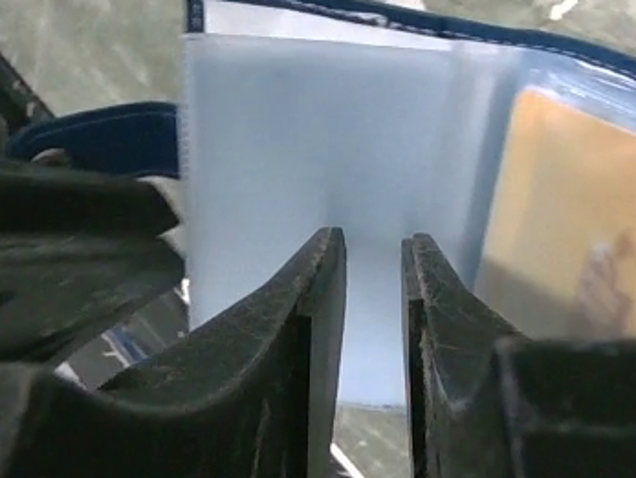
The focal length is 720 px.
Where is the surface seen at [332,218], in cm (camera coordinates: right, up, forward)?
(0.3, 0.5, 15.8)

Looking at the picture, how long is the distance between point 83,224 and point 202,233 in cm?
2.7

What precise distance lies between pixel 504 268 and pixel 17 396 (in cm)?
11.7

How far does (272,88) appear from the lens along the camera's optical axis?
145mm

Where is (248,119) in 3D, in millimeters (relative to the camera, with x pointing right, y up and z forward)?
(-14, 25, 151)

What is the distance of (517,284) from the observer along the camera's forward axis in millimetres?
141

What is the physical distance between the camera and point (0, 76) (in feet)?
1.017

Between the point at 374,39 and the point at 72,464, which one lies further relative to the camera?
the point at 374,39

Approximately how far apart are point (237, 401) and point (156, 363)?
0.020 m

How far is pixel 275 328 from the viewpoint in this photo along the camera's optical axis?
9.6 cm

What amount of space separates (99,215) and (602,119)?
0.112m

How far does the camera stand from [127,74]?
24.5 centimetres

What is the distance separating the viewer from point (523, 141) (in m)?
0.129

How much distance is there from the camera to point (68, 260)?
15.3 cm

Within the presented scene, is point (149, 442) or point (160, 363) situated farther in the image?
point (160, 363)

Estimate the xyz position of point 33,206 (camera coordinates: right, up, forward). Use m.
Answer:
(-0.061, 0.008, 0.163)

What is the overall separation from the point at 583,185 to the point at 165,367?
77 millimetres

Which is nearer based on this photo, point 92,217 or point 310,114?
point 310,114

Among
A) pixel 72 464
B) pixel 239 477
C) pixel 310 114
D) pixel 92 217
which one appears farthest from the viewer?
pixel 92 217

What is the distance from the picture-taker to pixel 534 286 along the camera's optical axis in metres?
0.138

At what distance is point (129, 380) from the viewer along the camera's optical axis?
82 mm

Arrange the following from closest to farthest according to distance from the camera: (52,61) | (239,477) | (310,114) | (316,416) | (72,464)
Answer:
(72,464)
(239,477)
(316,416)
(310,114)
(52,61)

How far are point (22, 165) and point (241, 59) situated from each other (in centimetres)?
5.7
